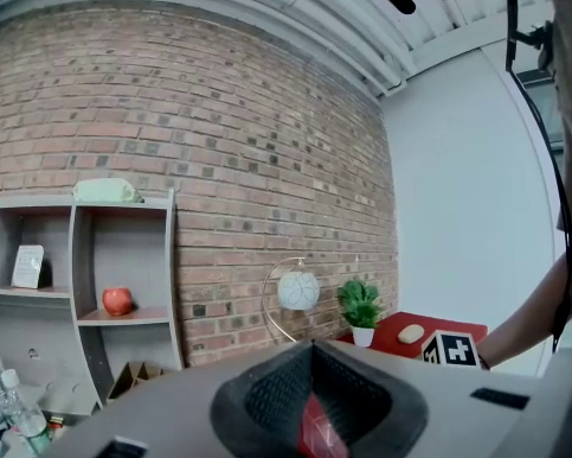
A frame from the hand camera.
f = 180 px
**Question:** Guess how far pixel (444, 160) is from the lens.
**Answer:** 974 millimetres

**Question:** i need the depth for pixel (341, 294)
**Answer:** 774 millimetres

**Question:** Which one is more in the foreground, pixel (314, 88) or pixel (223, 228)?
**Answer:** Pixel (223, 228)

